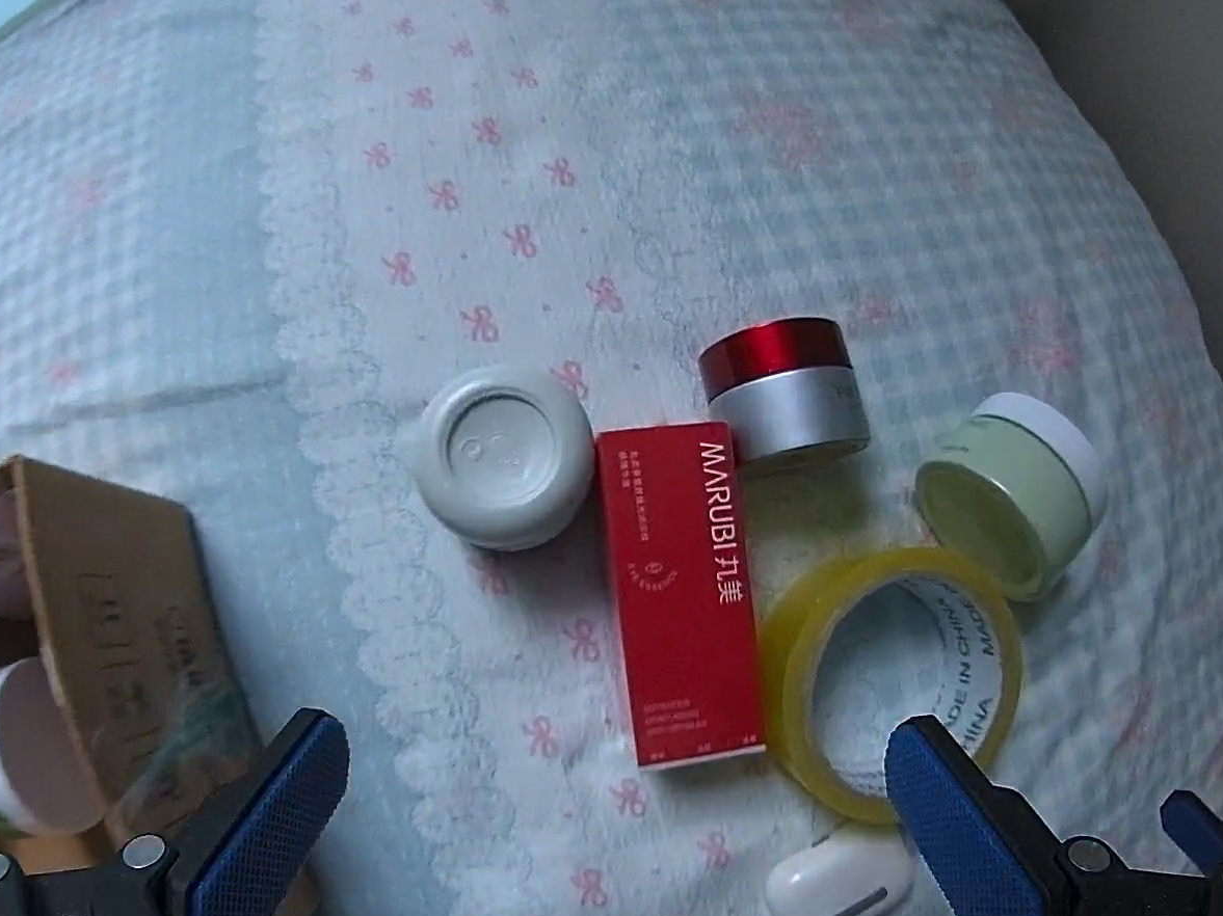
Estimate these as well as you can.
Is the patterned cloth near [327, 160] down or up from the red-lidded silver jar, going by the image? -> Up.
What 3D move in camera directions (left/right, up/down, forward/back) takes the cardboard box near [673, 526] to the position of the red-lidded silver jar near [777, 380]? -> Right: 3.2 centimeters, up: 4.5 centimeters and back: 0.1 centimeters.
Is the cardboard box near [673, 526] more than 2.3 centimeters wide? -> Yes.
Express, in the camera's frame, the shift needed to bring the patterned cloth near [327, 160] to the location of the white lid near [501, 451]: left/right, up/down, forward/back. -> Right: 9.3 centimeters, down: 13.9 centimeters and back: 4.2 centimeters.
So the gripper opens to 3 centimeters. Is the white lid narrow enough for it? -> No.
